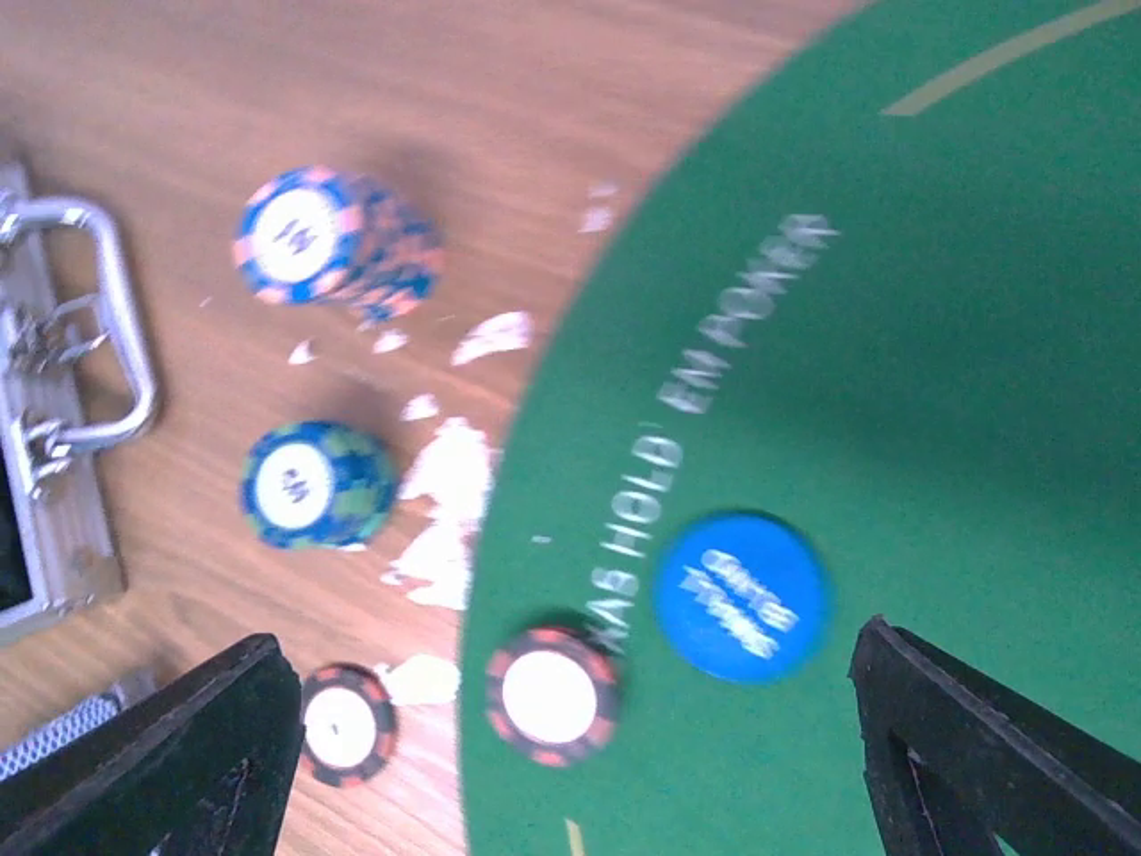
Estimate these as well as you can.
width (the blue disc near 742,589) ... 49 millimeters.
the chip near 553,687 span across ... 40 millimeters.
straight-line distance the blue disc near 742,589 to the metal handle near 49,213 ... 295 millimeters.
the chip near 553,687 depth from viewpoint ... 208 millimeters.
